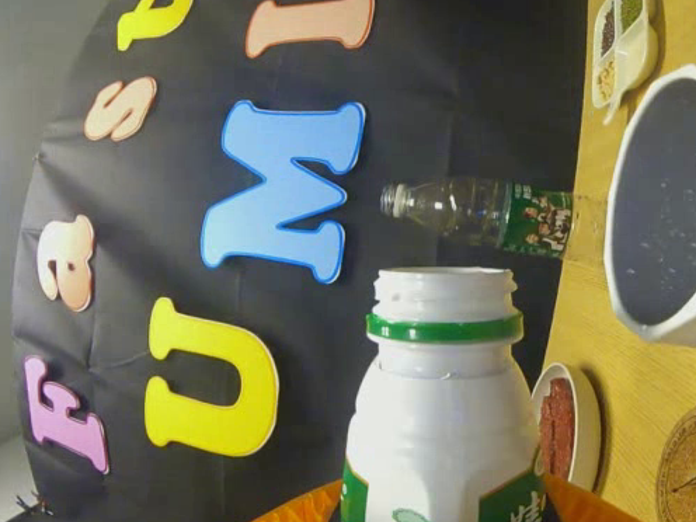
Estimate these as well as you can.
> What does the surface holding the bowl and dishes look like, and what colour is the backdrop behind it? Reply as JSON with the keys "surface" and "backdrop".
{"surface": "light wood-look tabletop", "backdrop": "black"}
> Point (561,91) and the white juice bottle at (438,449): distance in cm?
82.2 centimetres
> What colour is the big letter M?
Blue
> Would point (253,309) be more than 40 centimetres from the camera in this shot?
yes
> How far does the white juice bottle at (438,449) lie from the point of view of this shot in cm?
9.1 centimetres
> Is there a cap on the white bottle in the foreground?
No, the white bottle has no cap on it.
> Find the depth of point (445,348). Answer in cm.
9.5 centimetres
